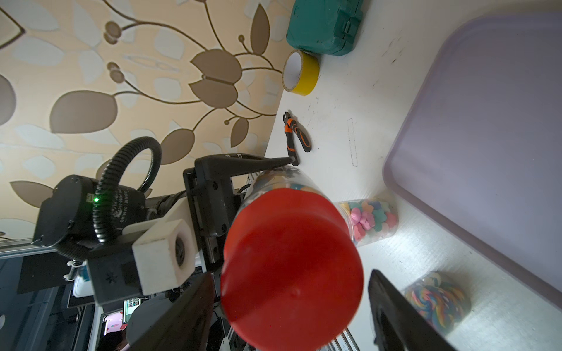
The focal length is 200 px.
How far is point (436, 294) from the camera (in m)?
0.217
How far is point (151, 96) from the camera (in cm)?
52.0
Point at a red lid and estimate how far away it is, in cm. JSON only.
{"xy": [291, 279], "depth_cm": 7.9}
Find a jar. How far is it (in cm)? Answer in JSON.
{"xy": [436, 295], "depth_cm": 21.6}
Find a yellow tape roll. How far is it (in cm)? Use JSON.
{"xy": [301, 70], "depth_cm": 44.0}
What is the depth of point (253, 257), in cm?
7.9
